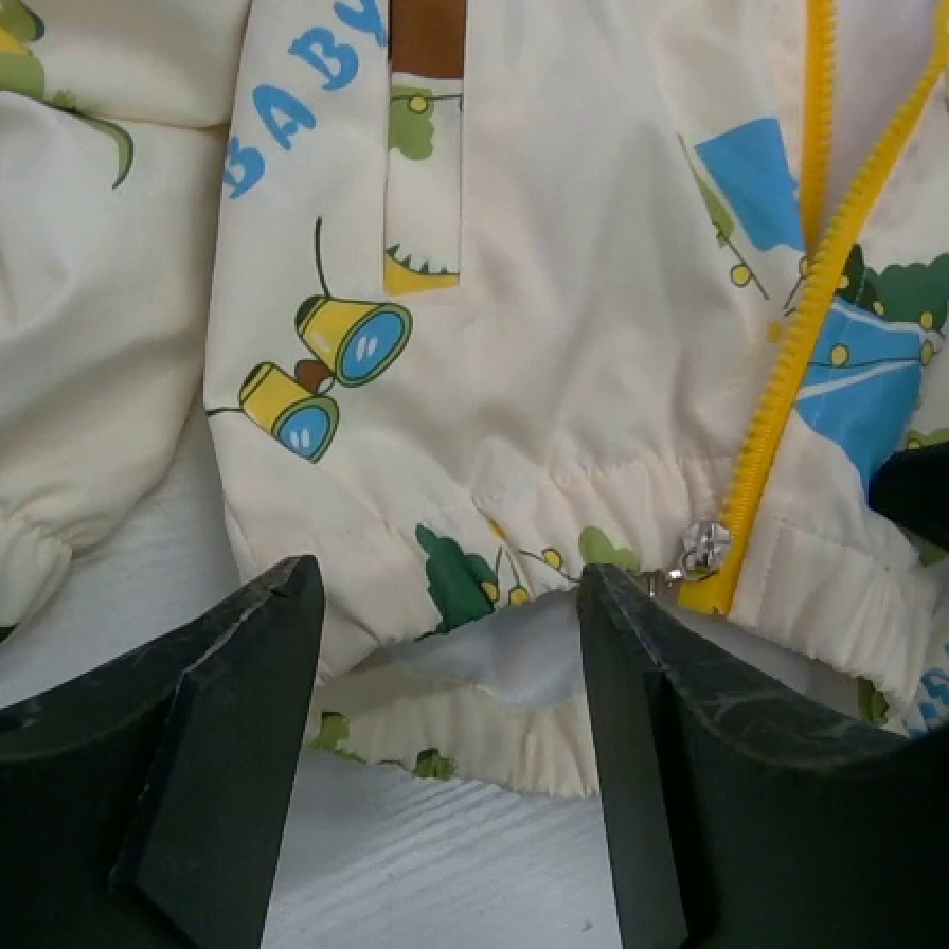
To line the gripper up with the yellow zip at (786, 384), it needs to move 2.9 inches to the right.
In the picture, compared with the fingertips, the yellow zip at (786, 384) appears higher.
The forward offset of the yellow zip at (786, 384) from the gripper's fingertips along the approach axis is 2.2 inches.
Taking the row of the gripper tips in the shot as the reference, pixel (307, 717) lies below it.
